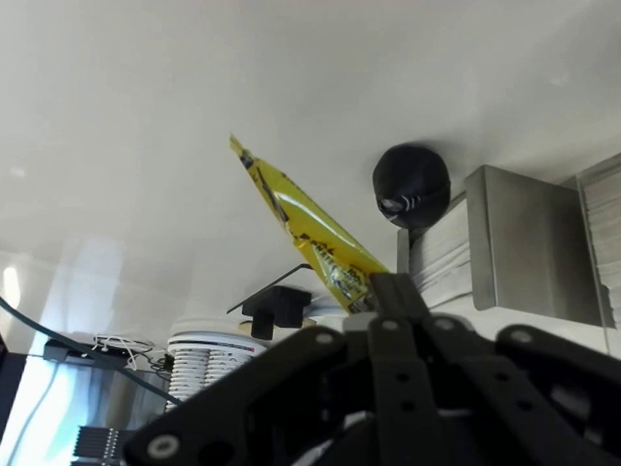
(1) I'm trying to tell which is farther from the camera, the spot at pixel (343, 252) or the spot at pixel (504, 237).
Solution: The spot at pixel (504, 237)
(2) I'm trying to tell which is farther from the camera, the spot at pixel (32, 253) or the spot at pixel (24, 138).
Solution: The spot at pixel (32, 253)
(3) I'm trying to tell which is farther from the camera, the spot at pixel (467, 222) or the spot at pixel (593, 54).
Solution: The spot at pixel (467, 222)
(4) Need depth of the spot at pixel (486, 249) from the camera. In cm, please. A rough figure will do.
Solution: Roughly 35 centimeters
